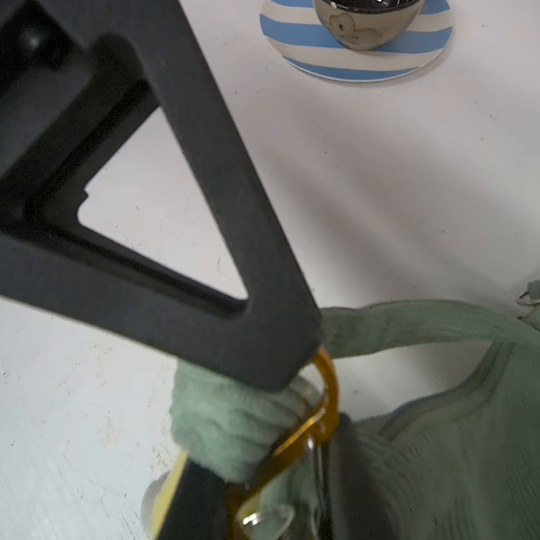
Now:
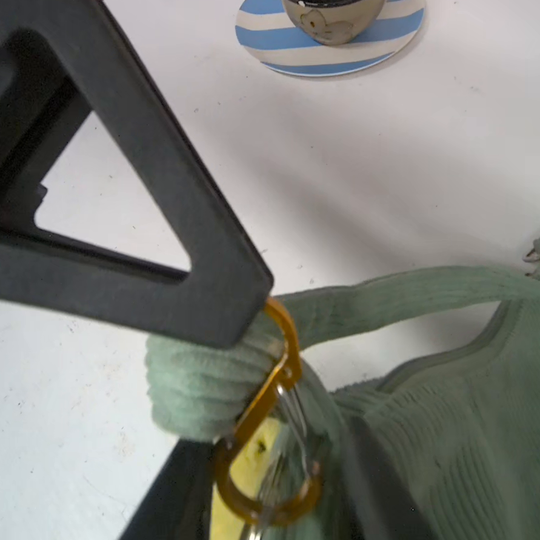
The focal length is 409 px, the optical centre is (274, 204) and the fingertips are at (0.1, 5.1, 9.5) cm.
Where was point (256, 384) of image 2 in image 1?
[287, 429]
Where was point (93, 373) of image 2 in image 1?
[83, 353]
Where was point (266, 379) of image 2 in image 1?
[298, 427]
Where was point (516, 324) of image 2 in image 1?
[506, 368]
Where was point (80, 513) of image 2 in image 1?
[59, 492]
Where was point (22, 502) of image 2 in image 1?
out of view
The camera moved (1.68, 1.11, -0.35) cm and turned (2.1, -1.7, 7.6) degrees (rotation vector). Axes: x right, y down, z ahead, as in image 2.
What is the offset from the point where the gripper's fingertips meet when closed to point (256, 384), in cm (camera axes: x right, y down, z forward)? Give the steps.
Same point in image 1: (287, 429)
Lens distortion: small
With the camera's turn undone = (287, 429) rotated by (-2.1, 1.7, -7.6) degrees = (331, 445)
Shift in x = 331 - 256 = 75 px
Pixels from centre = 331 - 274 = 57 px
Depth = (focal length * move right - pixels from centre * move ahead) / shift = (409 * 1.68 - 57 * (-0.35)) / 75 = (687.12 - (-19.95)) / 75 = 707.07 / 75 = 9.4 cm
Right of the camera: about -0.4 cm
Down from the camera: about 3.9 cm
From the fingertips = (right, down, depth) - fingertips = (-0.4, 3.9, 9.4) - (0.1, 5.1, 9.5) = (-0.5, -1.2, -0.1) cm
Between the fingers? maybe
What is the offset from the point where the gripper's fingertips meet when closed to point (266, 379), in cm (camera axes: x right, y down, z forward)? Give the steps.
Same point in image 1: (298, 427)
Lens distortion: small
With the camera's turn undone = (298, 427) rotated by (-2.1, 1.7, -7.6) degrees = (342, 441)
Shift in x = 342 - 266 = 76 px
Pixels from centre = 342 - 274 = 68 px
Depth = (focal length * move right - pixels from centre * move ahead) / shift = (409 * 1.68 - 68 * (-0.35)) / 76 = (687.12 - (-23.8)) / 76 = 710.92 / 76 = 9.4 cm
Right of the camera: about -0.2 cm
Down from the camera: about 3.7 cm
From the fingertips = (right, down, depth) - fingertips = (-0.2, 3.7, 9.4) - (0.1, 5.1, 9.5) = (-0.3, -1.4, -0.1) cm
Between the fingers? maybe
